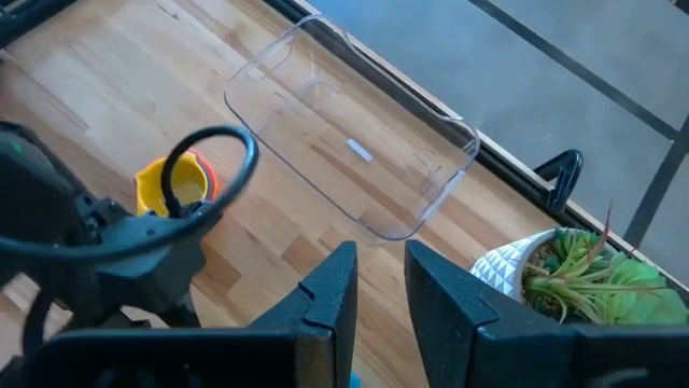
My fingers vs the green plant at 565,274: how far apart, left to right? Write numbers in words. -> eighteen centimetres to the right
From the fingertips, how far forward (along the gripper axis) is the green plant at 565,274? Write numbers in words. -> sixteen centimetres
